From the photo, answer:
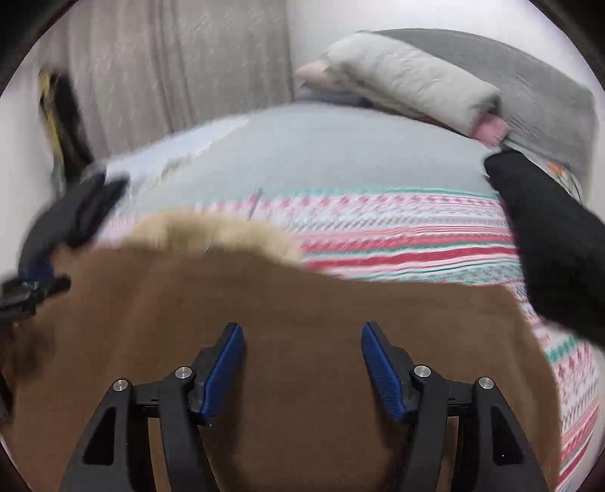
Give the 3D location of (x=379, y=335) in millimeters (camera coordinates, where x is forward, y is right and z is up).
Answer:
(99, 35, -33)

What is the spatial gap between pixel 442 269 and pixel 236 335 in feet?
0.736

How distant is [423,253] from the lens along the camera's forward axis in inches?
9.55

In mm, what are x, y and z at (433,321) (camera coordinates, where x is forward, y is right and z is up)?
(133, 87, -39)

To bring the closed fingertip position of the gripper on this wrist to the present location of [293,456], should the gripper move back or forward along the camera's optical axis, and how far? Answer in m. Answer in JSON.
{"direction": "back", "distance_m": 0.047}

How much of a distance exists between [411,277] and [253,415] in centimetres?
19.1

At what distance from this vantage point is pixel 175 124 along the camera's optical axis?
5.107ft

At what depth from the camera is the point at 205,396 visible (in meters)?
0.063

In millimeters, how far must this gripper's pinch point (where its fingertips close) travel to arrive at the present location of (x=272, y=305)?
28

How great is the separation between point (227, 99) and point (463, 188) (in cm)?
212.2

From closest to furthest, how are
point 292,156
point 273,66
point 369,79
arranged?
1. point 292,156
2. point 369,79
3. point 273,66

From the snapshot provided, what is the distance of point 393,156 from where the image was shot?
472 millimetres

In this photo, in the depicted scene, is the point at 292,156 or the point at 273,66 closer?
the point at 292,156

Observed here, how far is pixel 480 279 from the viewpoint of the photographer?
0.684 ft

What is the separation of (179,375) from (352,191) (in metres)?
0.348

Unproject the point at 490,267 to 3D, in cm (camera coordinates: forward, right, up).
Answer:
(21.7, 23.1, -0.6)

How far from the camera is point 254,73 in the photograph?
1585 millimetres

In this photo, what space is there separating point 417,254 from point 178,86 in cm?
220.3

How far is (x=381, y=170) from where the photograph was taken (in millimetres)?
412

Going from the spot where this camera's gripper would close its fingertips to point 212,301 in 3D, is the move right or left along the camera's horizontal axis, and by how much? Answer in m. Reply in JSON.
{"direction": "left", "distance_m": 0.062}

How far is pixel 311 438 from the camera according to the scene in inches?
3.53

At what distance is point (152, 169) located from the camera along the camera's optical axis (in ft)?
1.861

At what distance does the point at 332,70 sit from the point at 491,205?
44.90 inches

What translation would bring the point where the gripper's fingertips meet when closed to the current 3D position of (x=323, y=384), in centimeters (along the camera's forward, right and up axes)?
(-2.0, 1.0, -2.7)

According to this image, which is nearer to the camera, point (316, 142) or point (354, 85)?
point (316, 142)

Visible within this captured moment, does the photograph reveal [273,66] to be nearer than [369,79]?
No

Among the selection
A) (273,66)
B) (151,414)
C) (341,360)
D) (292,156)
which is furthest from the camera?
(273,66)
